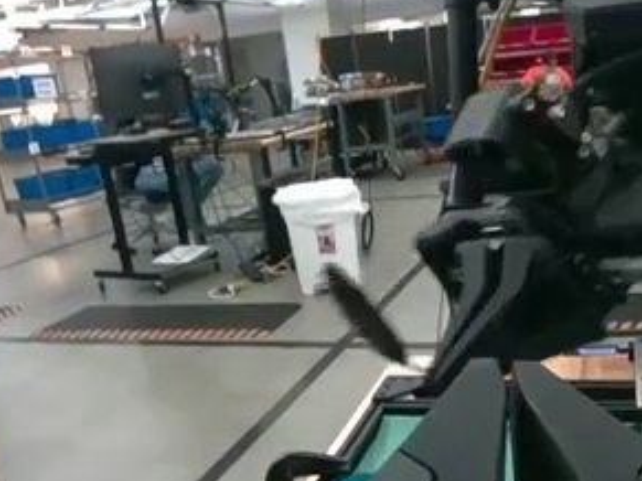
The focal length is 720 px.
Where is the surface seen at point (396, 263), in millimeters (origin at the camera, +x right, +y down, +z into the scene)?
(462, 141, 4305)

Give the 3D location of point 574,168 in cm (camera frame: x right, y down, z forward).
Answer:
(11.6, -3.3, 31.6)

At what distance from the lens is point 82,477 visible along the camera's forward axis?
8.484ft

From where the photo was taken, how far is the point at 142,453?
2688mm

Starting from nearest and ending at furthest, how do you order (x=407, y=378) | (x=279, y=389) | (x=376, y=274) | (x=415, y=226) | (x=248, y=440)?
(x=407, y=378) < (x=248, y=440) < (x=279, y=389) < (x=376, y=274) < (x=415, y=226)

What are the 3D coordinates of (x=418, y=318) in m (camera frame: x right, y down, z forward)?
(0.481, 0.384, 3.468)

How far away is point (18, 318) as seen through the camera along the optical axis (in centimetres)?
446.4

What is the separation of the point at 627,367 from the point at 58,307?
4.246 m

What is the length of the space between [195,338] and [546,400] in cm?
373.9

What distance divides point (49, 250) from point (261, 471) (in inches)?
159.13

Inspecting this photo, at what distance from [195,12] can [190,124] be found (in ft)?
5.929

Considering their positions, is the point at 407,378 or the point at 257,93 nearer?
the point at 407,378

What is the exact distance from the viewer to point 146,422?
292.6cm

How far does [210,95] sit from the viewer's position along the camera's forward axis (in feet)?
17.052

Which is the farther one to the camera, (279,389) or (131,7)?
(131,7)

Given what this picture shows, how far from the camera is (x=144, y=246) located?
5.149 metres

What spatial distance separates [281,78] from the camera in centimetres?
609.4

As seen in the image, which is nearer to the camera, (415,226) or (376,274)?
(376,274)

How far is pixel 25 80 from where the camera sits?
6104mm

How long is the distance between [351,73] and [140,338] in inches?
118.31

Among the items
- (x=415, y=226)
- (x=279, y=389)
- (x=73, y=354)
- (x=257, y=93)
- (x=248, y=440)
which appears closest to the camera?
(x=248, y=440)

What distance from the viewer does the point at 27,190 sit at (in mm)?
6149

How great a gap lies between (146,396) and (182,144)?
1928 mm
